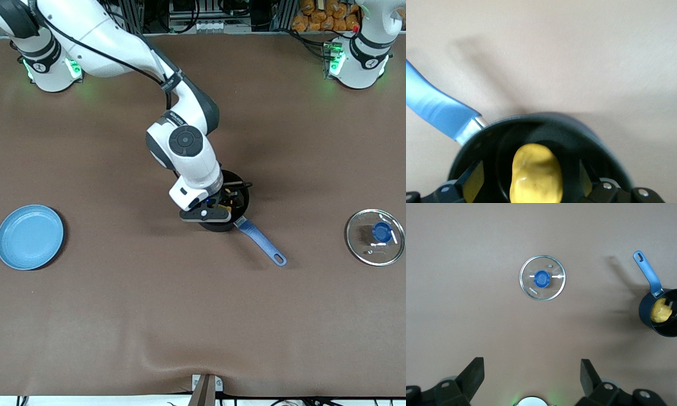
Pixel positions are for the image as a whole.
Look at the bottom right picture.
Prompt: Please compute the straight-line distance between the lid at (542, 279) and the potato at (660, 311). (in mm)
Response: 429 millimetres

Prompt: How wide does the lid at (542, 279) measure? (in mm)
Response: 172 millimetres

